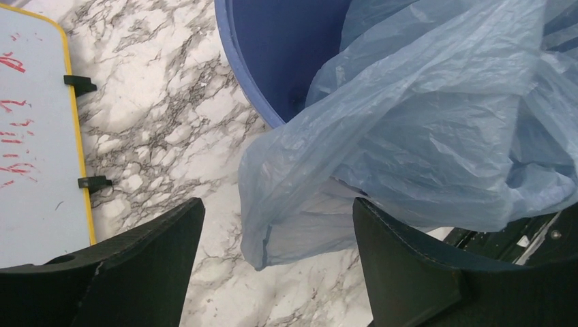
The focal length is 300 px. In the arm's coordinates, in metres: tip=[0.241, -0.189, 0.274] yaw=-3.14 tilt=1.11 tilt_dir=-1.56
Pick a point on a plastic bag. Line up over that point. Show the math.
Plastic bag: at (436, 122)
Where the gripper would land: (277, 204)
Error right in the picture ≈ 0.060 m
Error up in the picture ≈ 0.024 m
Picture right, in the arm's axes = (cos(yaw), sin(yaw)) = (cos(-3.14), sin(-3.14)) = (-1.000, -0.002)
Picture up, in the arm's axes = (-sin(yaw), cos(yaw)) = (0.002, -1.000)
Move = error right × picture right + error up × picture up = 0.060 × (-1.000, -0.002) + 0.024 × (0.002, -1.000) = (-0.060, -0.024) m
New position = tip + move = (0.241, -0.189) + (-0.060, -0.024) = (0.181, -0.213) m
Length of the move = √((-0.060)² + (-0.024)²) = 0.065 m
Lined up to begin with (within 0.02 m)? 0.065 ≥ 0.02, so no
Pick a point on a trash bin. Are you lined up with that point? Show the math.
Trash bin: at (279, 34)
Where the gripper would land: (277, 204)
Error right in the picture ≈ -0.004 m
Error up in the picture ≈ 0.157 m
Picture right, in the arm's axes = (cos(yaw), sin(yaw)) = (cos(-3.14), sin(-3.14)) = (-1.000, -0.002)
Picture up, in the arm's axes = (-sin(yaw), cos(yaw)) = (0.002, -1.000)
Move = error right × picture right + error up × picture up = -0.004 × (-1.000, -0.002) + 0.157 × (0.002, -1.000) = (0.004, -0.157) m
New position = tip + move = (0.241, -0.189) + (0.004, -0.157) = (0.245, -0.346) m
Length of the move = √(0.004² + (-0.157)²) = 0.157 m
Lined up (within 0.02 m)? 0.157 ≥ 0.02, so no
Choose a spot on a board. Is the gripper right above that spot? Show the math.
Board: at (47, 229)
Where the gripper would land: (277, 204)
Error right in the picture ≈ -0.282 m
Error up in the picture ≈ -0.009 m
Picture right, in the arm's axes = (cos(yaw), sin(yaw)) = (cos(-3.14), sin(-3.14)) = (-1.000, -0.002)
Picture up, in the arm's axes = (-sin(yaw), cos(yaw)) = (0.002, -1.000)
Move = error right × picture right + error up × picture up = -0.282 × (-1.000, -0.002) + (-0.009) × (0.002, -1.000) = (0.282, 0.010) m
New position = tip + move = (0.241, -0.189) + (0.282, 0.010) = (0.523, -0.179) m
Length of the move = √(0.282² + 0.010²) = 0.282 m
Lined up (within 0.02 m)? 0.282 ≥ 0.02, so no
